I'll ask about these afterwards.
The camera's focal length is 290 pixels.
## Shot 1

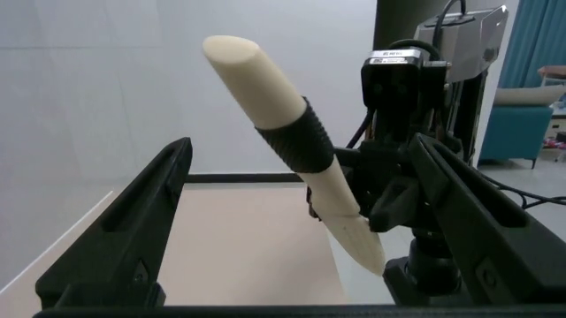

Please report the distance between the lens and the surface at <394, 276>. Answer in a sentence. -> Along the camera's viewing axis, the surface at <394, 276> is 53.5 cm out.
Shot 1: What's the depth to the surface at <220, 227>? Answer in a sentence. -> Relative to the camera, the surface at <220, 227> sits at a depth of 72.3 cm.
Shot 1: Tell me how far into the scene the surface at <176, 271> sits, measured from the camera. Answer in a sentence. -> The photo places the surface at <176, 271> at a depth of 57.2 cm.
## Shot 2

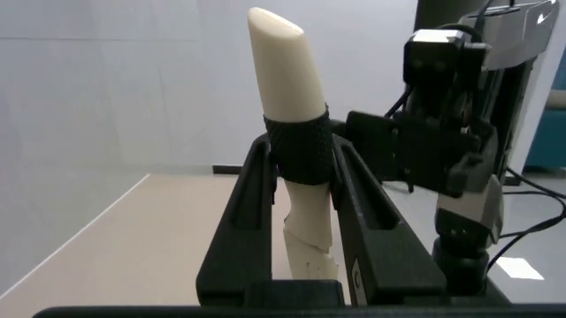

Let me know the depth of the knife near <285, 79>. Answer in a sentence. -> In camera coordinates, the knife near <285, 79> has a depth of 9.5 cm.
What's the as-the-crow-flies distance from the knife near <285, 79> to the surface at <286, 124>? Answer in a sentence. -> Going straight from the knife near <285, 79> to the surface at <286, 124> covers 1.5 cm.
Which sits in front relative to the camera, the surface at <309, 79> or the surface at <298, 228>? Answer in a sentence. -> Comparing the surface at <309, 79> and the surface at <298, 228>, the smaller distance from the camera belongs to the surface at <309, 79>.
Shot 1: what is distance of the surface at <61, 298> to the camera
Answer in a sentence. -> The surface at <61, 298> lies at roughly 6.2 cm from the camera.
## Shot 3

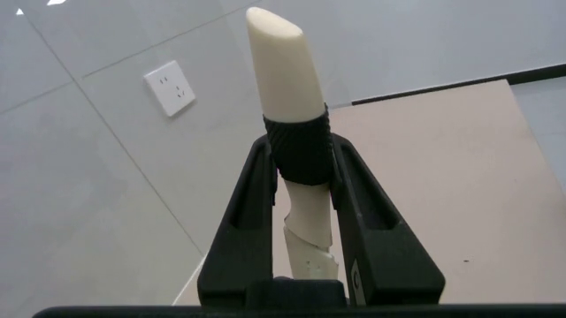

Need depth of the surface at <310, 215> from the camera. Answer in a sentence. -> From the viewpoint of this photo, the surface at <310, 215> is 12.3 cm away.
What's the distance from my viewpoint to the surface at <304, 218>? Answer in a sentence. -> The z-distance from the camera to the surface at <304, 218> is 12.4 cm.
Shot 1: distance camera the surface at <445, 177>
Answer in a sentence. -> The depth of the surface at <445, 177> is 10.2 cm.
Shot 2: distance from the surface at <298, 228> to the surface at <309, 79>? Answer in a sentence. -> The Euclidean distance from the surface at <298, 228> to the surface at <309, 79> measures 7.3 cm.
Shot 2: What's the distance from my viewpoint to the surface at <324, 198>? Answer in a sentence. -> The surface at <324, 198> has a depth from the camera of 12.5 cm.
